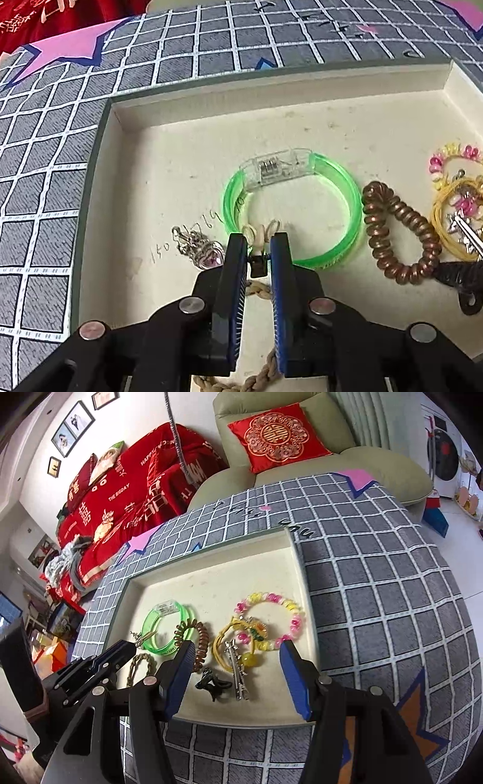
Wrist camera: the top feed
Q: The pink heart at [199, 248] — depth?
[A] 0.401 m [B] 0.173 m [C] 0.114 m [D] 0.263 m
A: B
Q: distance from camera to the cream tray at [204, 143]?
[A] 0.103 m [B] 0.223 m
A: B
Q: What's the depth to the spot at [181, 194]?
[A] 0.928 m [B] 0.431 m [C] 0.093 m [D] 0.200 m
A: D
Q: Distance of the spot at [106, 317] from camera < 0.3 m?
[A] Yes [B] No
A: A
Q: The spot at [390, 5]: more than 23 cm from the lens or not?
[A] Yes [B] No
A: A
